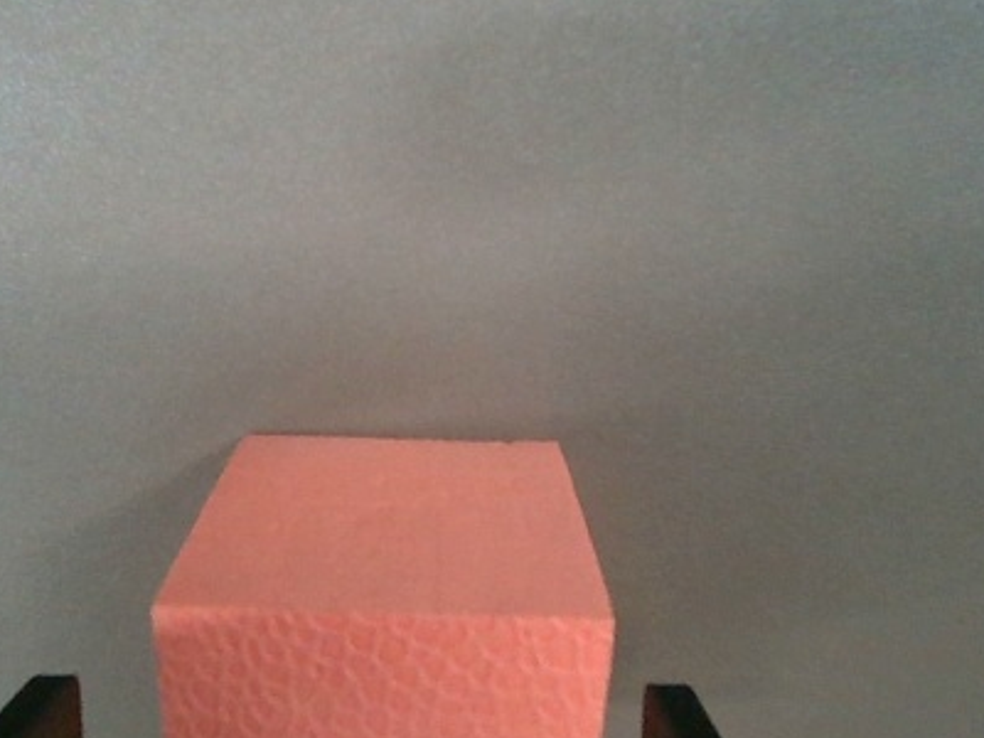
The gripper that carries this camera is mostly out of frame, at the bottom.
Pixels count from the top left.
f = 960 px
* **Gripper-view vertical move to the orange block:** Up
